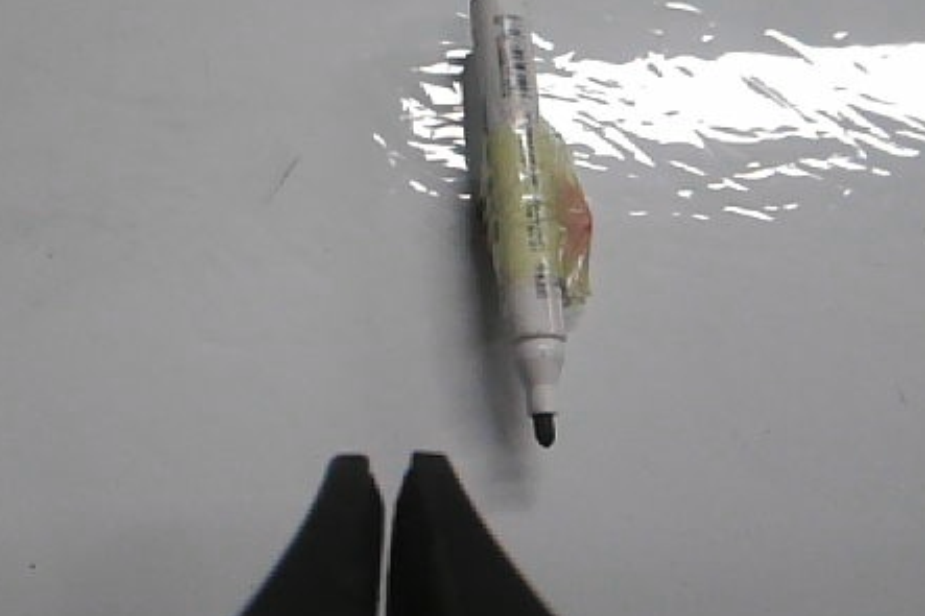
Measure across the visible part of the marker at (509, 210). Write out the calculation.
Actual span ~ 1.7 cm
Edge pixels: (486, 214), (550, 205)
Span in the image = sqrt((550 - 486)**2 + (214 - 205)**2) = 65 px
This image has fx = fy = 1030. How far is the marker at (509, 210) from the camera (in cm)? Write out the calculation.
Distance from the camera = focal length * actual span / span in the image = 1030 * 1.7 / 65 = 26.9 cm
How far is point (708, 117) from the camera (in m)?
0.30
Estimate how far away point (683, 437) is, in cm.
26.8
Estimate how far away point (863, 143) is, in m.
0.30
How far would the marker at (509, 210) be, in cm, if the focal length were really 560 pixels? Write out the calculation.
Distance from the camera = focal length * actual span / span in the image = 560 * 1.7 / 65 = 14.6 cm
